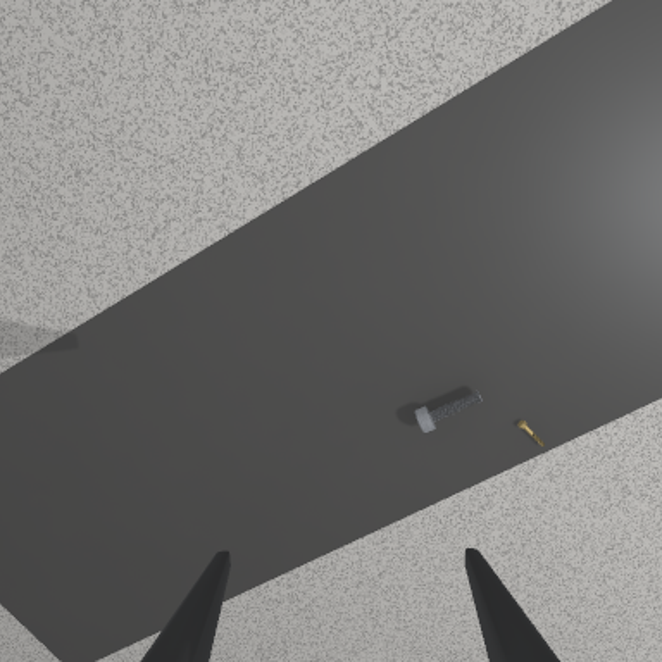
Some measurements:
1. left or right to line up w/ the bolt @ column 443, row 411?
right
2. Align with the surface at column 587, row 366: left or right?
right
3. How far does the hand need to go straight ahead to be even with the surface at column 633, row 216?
around 172 millimeters
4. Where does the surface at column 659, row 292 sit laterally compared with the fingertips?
right 184 millimeters
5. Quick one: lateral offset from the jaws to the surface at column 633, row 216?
right 160 millimeters
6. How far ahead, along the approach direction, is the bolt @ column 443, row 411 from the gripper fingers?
around 167 millimeters
